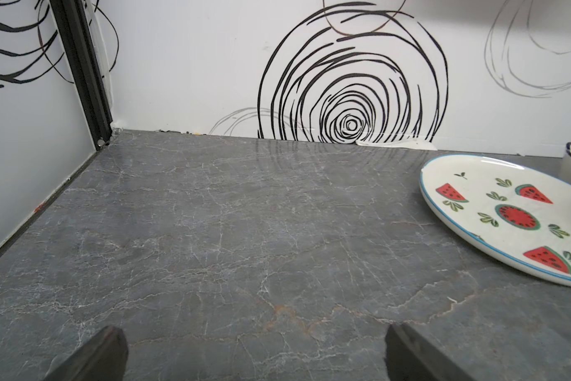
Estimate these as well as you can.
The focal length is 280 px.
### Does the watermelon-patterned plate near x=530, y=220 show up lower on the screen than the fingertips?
No.

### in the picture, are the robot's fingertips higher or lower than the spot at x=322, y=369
The robot's fingertips are higher in the picture.

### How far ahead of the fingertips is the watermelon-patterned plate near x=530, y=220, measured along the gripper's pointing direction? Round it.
Looks like 20 cm.

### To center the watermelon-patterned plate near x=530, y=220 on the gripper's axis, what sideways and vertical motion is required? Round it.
The gripper should go 31 cm to the right and 9 cm down.

